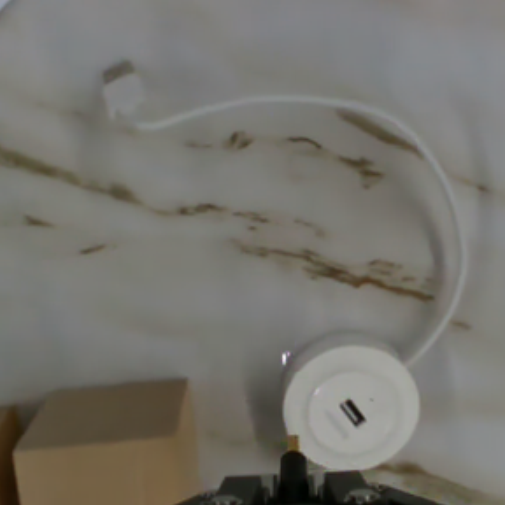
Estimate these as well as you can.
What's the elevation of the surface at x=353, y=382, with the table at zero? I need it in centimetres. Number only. 2.0
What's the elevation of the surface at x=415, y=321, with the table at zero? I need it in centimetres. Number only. 0.0
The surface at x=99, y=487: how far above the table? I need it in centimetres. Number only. 5.7
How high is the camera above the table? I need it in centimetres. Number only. 33.3
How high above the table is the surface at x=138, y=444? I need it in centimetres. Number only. 5.7
